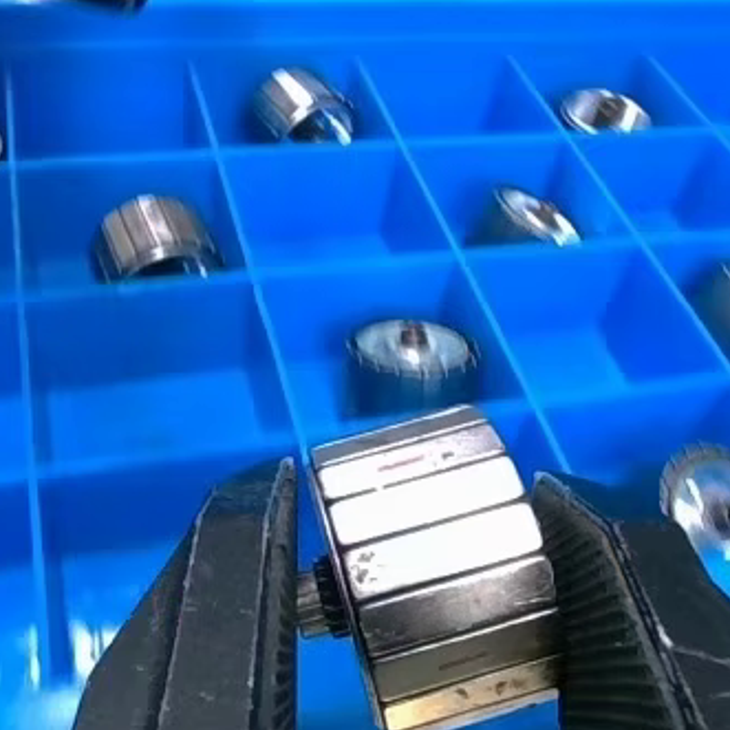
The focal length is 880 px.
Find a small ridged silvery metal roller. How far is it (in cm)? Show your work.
Position in the image: (151, 237)
Edge pixels: (96, 240), (206, 232)
Size in the image = √((206 - 96)² + (240 - 232)²) = 110 px
Physical size ≈ 2.8 cm
Depth = focal length × physical size / size in the image = 880 × 2.8 / 110 = 22.4 cm
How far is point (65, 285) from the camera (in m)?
0.230
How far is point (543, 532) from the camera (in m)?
0.093
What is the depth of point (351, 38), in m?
0.254
